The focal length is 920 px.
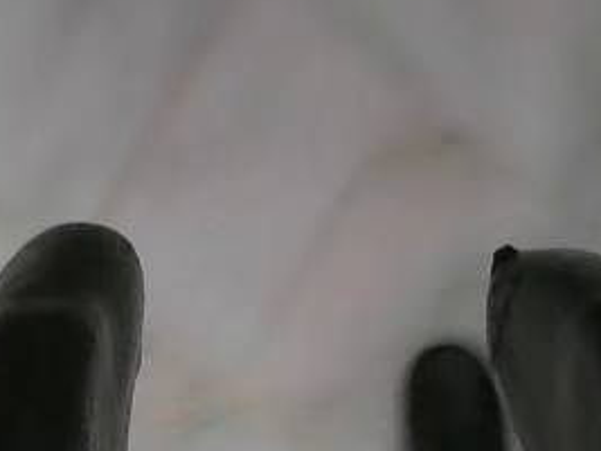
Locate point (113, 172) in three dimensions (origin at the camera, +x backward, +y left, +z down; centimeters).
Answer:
(-74.3, 15.1, -4.3)

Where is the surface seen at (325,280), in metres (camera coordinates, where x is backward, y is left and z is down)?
(-0.696, -0.018, 0.041)

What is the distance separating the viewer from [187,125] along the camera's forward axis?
0.747 metres

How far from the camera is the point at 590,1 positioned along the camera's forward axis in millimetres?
792

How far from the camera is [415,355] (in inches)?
26.97

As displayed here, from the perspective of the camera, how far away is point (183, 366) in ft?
2.304

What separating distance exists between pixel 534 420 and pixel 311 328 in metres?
0.602

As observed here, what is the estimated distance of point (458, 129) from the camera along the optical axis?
72.2 cm

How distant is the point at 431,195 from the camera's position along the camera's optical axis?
2.305ft

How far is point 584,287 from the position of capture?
8.6 centimetres

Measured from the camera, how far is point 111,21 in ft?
2.579

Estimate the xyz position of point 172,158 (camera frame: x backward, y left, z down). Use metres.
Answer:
(-0.739, 0.103, -0.054)

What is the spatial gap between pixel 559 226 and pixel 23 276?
2.168 ft

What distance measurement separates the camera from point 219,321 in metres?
0.702
